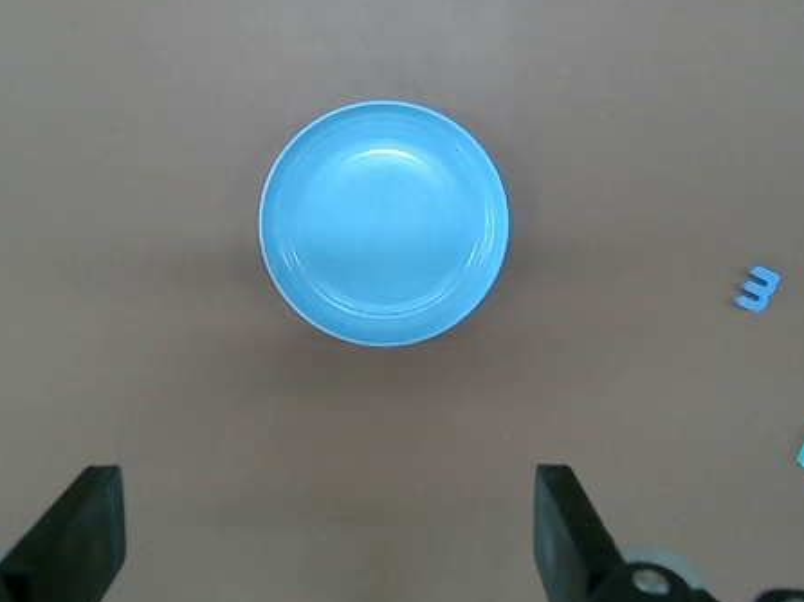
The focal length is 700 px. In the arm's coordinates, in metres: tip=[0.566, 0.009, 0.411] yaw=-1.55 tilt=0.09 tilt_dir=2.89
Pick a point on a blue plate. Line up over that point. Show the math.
Blue plate: at (383, 217)
Spot straight below the gripper: (375, 202)
Gap right in the image ≈ 0.007 m
Gap up in the image ≈ -0.011 m
Image right, in the arm's axes = (cos(yaw), sin(yaw)) = (cos(-1.55), sin(-1.55)) = (0.021, -1.000)
Image up, in the arm's axes = (-sin(yaw), cos(yaw)) = (1.000, 0.021)
Move = gap right × image right + gap up × image up = 0.007 × (0.021, -1.000) + (-0.011) × (1.000, 0.021) = (-0.011, -0.007) m
New position = tip + move = (0.566, 0.009) + (-0.011, -0.007) = (0.555, 0.002) m
Distance to move = √((-0.011)² + (-0.007)²) = 0.013 m
Already lined up (within 0.02 m)? 0.013 < 0.02, so yes
